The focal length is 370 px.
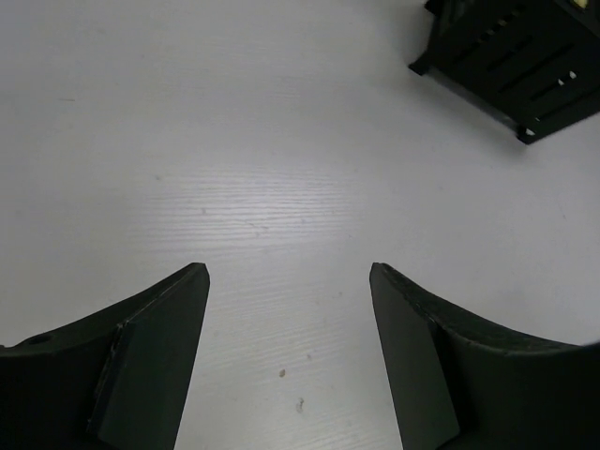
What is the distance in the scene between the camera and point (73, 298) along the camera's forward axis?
0.234 m

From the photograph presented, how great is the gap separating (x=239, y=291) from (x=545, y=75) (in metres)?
0.357

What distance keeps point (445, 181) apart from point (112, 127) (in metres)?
0.312

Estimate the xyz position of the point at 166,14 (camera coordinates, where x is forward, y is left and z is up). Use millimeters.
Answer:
(304, 114, 181)

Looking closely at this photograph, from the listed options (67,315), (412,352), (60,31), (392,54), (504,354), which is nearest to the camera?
(504,354)

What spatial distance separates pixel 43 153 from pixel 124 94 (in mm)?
71

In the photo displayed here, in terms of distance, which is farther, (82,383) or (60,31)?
(60,31)

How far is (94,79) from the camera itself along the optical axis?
10.61 inches

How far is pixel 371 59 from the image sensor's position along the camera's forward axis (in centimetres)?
38.2

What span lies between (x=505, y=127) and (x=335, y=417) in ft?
1.263

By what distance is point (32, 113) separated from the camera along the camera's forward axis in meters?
0.249

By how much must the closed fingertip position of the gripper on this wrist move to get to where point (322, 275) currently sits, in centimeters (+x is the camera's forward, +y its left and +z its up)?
(15.6, -2.3, -2.1)

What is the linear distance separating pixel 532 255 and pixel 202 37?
407 mm

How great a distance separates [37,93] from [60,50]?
0.039 meters

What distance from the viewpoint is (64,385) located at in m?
0.060

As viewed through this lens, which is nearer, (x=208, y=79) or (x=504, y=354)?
(x=504, y=354)

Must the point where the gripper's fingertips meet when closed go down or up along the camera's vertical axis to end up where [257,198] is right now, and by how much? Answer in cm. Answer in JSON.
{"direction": "up", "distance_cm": 4.2}

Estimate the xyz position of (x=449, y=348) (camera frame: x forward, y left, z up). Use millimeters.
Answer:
(69, -28, -22)

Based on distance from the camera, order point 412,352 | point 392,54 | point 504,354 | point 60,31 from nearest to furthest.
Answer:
point 504,354 → point 412,352 → point 60,31 → point 392,54

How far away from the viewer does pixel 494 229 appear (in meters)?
0.395

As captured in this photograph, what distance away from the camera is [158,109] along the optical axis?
283 millimetres

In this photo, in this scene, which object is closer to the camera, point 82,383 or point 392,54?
point 82,383

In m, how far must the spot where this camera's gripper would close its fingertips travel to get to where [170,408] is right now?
0.065

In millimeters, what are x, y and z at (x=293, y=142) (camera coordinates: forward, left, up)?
(323, 8, 78)

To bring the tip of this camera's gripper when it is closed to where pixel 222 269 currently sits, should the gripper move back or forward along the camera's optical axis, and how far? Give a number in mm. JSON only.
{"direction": "forward", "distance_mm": 125}

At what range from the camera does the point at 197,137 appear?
29.0 cm

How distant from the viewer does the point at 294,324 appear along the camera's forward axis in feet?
0.938
